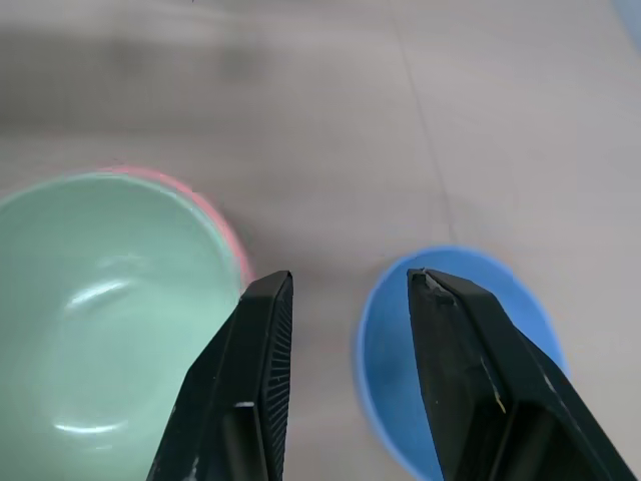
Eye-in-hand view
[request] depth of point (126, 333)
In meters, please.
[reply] About 0.194 meters
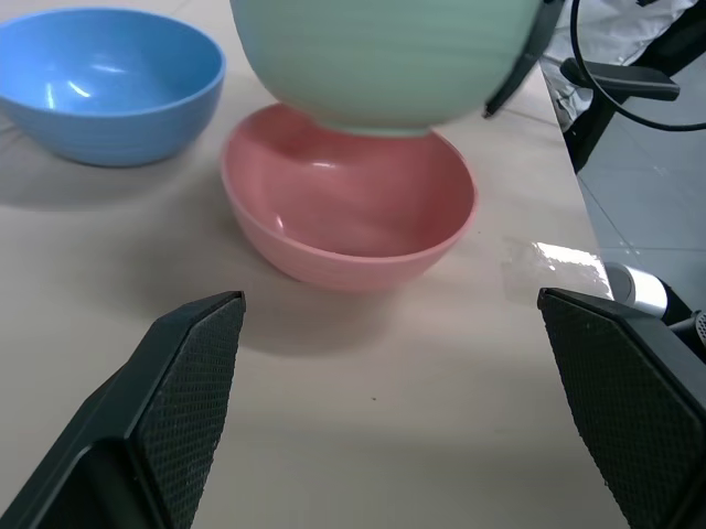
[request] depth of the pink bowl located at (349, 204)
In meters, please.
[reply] About 0.266 meters
